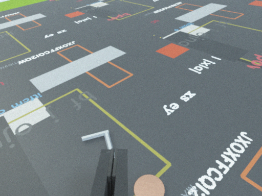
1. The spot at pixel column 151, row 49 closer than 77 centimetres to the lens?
yes
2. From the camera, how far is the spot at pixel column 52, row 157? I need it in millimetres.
About 168 millimetres.
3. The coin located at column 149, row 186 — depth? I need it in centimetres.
The camera is 14.1 centimetres from the coin located at column 149, row 186.
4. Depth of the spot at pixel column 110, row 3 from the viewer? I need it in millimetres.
The spot at pixel column 110, row 3 sits about 541 millimetres away.
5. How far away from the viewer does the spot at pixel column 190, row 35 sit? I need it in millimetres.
Roughly 341 millimetres.
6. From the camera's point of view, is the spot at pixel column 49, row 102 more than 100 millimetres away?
yes
